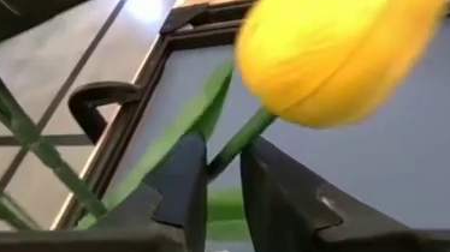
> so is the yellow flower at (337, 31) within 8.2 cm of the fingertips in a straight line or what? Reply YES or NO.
YES.
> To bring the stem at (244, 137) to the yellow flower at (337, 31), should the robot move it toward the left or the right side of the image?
Right.
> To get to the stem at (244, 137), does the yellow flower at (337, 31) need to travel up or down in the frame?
Down.
